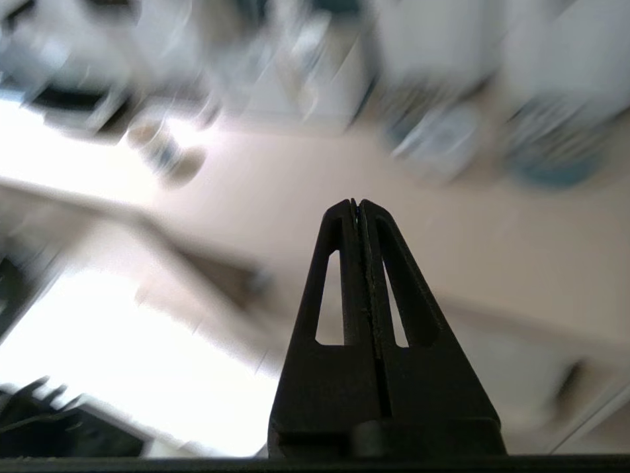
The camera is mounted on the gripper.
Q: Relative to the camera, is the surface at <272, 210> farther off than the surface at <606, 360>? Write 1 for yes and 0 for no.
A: 1
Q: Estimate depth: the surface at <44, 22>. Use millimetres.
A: 897
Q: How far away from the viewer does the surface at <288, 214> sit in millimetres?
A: 656
